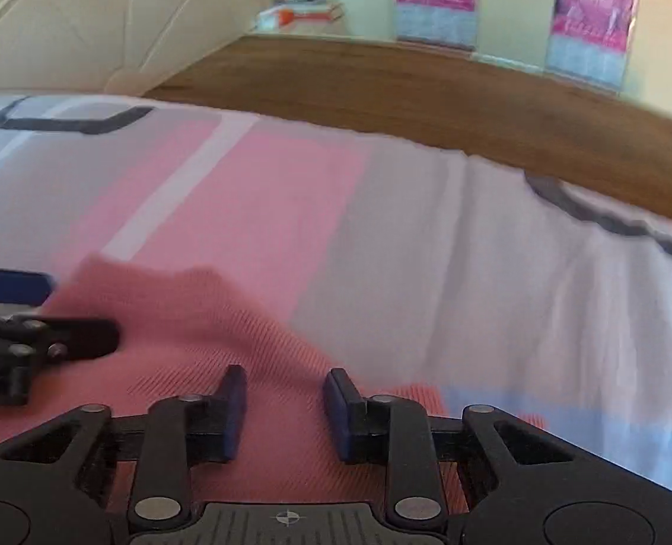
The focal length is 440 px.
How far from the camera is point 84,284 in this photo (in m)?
0.155

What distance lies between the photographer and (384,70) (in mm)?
1346

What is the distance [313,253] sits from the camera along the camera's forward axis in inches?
8.23

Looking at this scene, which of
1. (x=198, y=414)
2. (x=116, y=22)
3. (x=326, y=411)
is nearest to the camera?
(x=198, y=414)

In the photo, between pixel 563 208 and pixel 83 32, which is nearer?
pixel 563 208

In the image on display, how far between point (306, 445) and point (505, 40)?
6.980ft

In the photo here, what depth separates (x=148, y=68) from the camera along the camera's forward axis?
1.260 m

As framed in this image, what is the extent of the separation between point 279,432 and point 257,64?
1533mm

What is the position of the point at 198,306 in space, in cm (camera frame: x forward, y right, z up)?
(14.9, -4.8, -1.2)

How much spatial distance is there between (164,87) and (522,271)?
4.768ft

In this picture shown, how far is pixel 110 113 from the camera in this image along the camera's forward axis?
1.116ft

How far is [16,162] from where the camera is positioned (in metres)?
0.296

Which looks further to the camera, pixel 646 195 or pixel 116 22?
pixel 116 22

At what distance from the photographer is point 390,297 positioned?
0.188 m

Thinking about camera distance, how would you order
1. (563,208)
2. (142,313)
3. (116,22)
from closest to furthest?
1. (142,313)
2. (563,208)
3. (116,22)

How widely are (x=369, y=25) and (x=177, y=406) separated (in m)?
2.216

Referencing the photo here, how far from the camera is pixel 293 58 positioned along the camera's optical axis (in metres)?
1.450

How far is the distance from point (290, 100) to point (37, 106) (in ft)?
2.918

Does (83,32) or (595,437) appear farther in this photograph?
(83,32)

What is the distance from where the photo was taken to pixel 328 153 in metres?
0.271

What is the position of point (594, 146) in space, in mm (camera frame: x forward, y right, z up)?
(1023, 714, 341)

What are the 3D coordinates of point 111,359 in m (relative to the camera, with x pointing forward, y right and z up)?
(0.141, -0.079, -0.031)

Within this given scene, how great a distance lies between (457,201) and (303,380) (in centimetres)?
14.5
